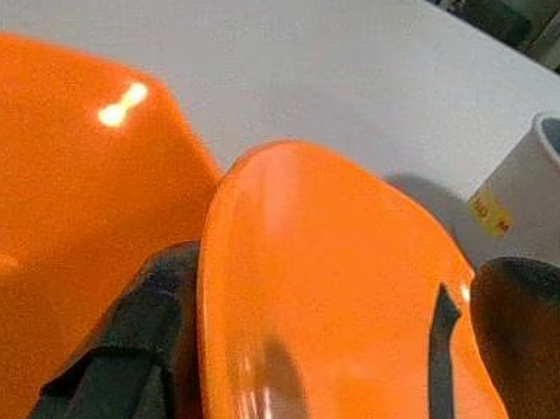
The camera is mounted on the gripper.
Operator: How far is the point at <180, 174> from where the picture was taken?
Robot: 7.6 inches
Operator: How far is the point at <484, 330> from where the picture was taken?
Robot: 3.9 inches
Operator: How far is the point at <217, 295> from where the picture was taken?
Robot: 3.2 inches
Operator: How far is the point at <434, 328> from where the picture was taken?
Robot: 6.8 inches
